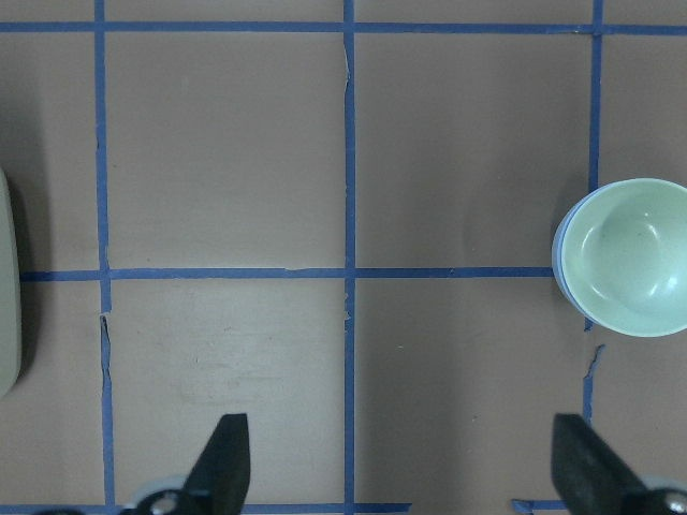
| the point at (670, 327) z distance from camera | 44.5 centimetres |
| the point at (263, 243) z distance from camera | 49.6 centimetres |
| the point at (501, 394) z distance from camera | 50.5 centimetres |
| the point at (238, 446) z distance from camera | 13.6 centimetres |
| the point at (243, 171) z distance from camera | 49.2 centimetres |
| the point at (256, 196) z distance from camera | 49.4 centimetres |
